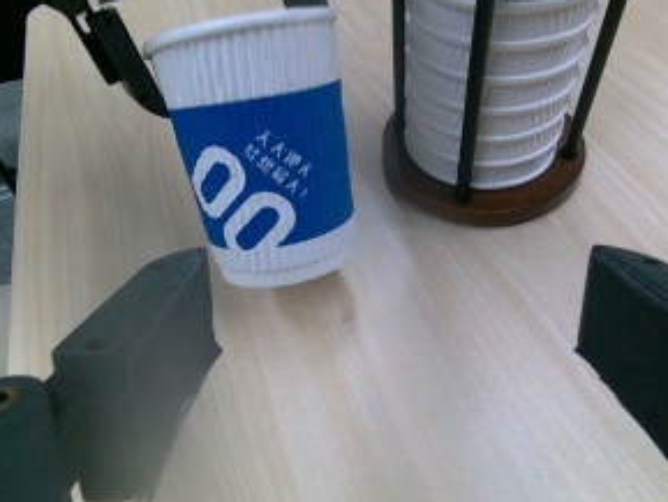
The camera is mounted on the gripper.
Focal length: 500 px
**Tell me the distance from the viewpoint to the cup at x=246, y=68. (Unit: cm)**
15 cm

**How much is the width of the cup at x=246, y=68, in cm?**
6 cm

**How long is the cup at x=246, y=68 in reality, in cm?**
9 cm

